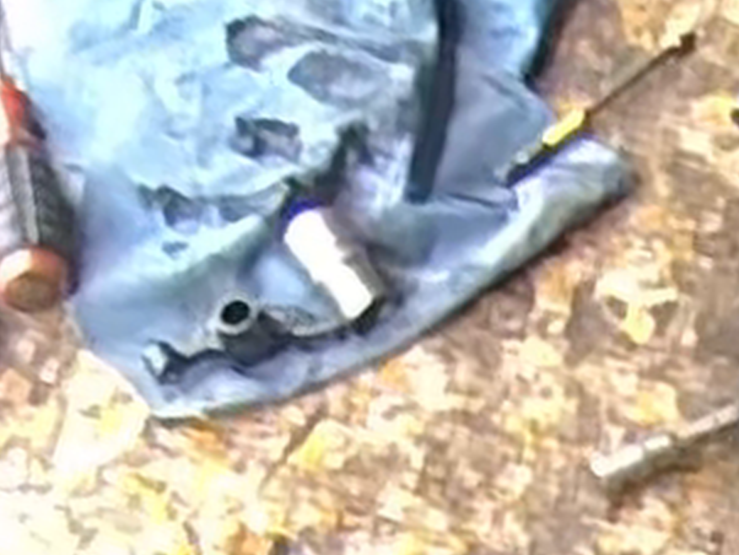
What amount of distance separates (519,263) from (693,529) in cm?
10.7

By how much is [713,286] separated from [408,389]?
0.352ft

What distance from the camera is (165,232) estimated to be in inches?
23.58

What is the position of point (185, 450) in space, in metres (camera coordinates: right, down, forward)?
(-0.057, 0.054, 0.563)

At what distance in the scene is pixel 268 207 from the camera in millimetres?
590

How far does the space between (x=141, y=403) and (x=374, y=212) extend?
0.098 m

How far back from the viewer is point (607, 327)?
1.896 feet

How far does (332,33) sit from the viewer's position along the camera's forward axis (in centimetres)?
63.0

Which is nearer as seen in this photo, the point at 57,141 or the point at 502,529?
the point at 502,529

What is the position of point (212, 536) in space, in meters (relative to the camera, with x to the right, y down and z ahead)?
(-0.047, 0.079, 0.547)

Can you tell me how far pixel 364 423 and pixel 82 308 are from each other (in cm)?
10.2

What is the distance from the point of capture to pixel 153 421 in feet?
1.866

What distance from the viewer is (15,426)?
0.575 metres

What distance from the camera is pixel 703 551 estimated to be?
530 mm

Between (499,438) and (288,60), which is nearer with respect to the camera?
(499,438)

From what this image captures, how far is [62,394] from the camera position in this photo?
58.0cm

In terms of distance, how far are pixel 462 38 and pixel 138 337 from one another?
0.162m

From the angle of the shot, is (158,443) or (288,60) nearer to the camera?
(158,443)

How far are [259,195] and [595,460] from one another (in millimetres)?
145

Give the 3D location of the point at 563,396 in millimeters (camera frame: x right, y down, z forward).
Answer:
(62, 38, 565)

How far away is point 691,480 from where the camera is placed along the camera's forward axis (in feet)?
1.782
